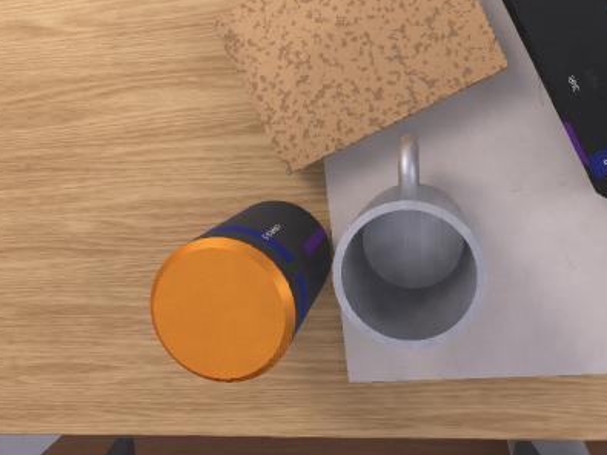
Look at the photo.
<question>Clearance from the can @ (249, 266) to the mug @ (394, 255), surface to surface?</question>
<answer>1.5 cm</answer>
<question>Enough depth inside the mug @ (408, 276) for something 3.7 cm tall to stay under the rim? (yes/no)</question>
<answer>yes</answer>
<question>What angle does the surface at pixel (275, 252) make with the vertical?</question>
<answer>1°</answer>
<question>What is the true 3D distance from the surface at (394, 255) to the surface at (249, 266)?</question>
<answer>12.1 cm</answer>
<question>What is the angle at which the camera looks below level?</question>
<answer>72°</answer>
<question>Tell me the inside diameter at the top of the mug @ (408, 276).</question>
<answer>6.8 cm</answer>
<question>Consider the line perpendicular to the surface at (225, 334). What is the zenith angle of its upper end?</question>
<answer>0°</answer>
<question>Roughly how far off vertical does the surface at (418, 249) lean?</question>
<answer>90°</answer>
